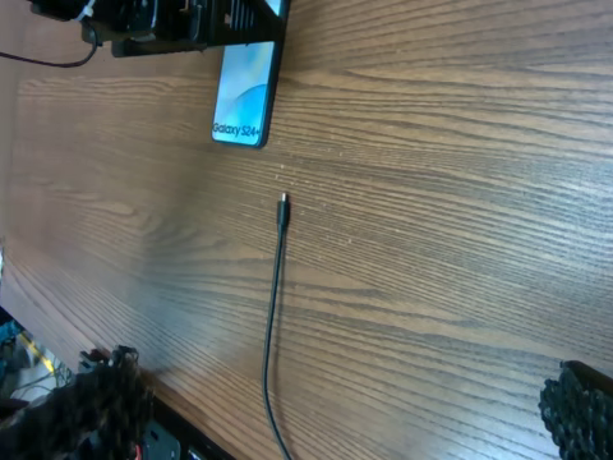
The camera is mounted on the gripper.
The phone: left or right of the hand?
Answer: Left
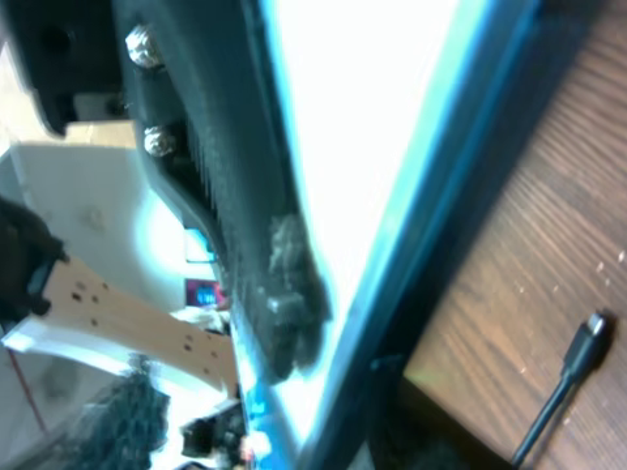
The black connector at (585,354): left or right of the hand?
Answer: Right
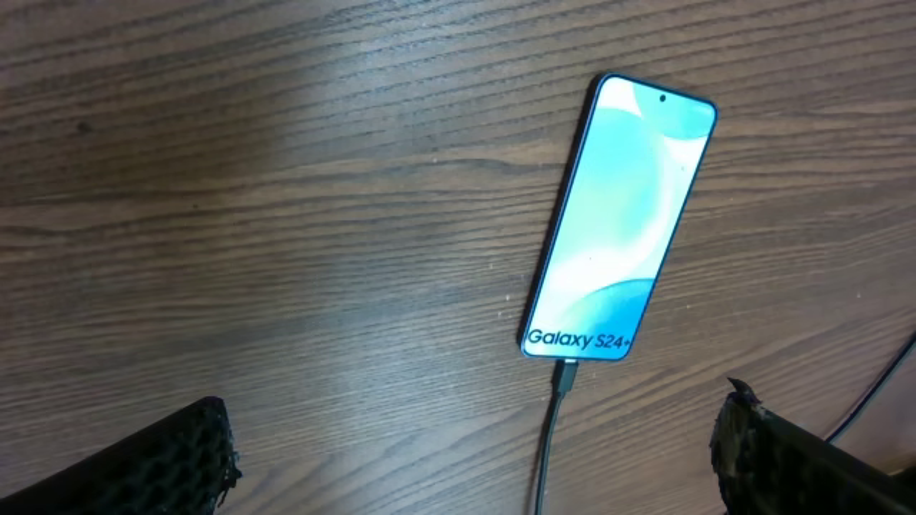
The phone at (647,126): left or right of the hand?
Answer: Right
